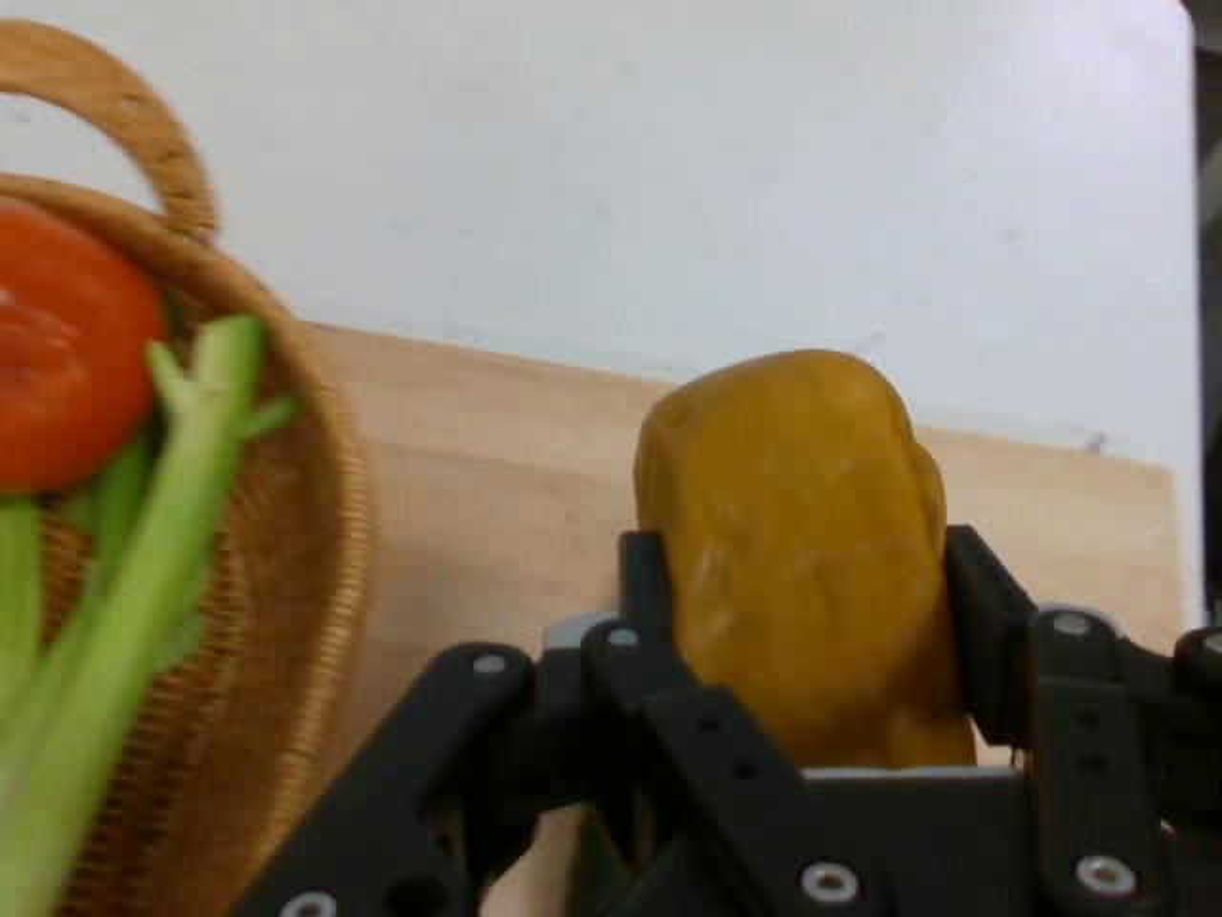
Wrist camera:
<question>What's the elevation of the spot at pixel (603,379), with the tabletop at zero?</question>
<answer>1.8 centimetres</answer>
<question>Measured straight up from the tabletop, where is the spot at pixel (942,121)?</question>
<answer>0.0 centimetres</answer>
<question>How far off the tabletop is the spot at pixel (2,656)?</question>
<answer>4.7 centimetres</answer>
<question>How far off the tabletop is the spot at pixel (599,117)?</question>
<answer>0.0 centimetres</answer>
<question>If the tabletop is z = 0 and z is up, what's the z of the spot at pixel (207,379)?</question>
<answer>9.4 centimetres</answer>
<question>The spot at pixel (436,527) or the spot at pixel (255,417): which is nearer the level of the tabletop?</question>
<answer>The spot at pixel (436,527)</answer>
